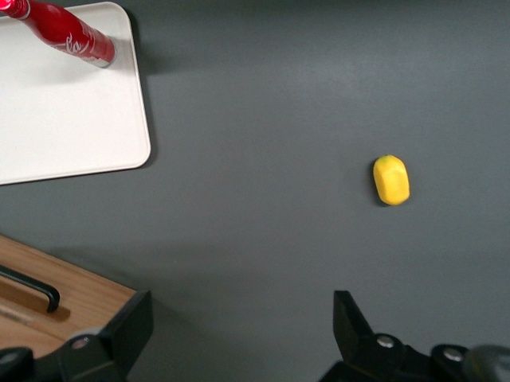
Please say distance from gripper finger tip until the coke bottle at x=70, y=36. Roughly is fine. Reply in plain English. The gap is 418 mm.
